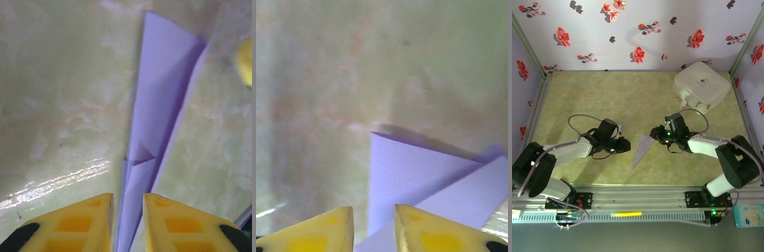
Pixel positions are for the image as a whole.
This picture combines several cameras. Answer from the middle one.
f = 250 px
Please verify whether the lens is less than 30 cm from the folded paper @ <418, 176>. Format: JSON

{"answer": true}

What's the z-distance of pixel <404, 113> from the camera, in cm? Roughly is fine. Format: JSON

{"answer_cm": 14}

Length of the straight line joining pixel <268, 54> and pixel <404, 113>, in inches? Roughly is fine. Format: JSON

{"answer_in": 8}

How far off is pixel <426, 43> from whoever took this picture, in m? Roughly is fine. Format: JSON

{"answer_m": 0.13}

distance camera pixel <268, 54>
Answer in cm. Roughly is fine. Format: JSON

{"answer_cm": 27}

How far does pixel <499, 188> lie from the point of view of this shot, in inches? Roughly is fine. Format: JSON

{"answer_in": 4}

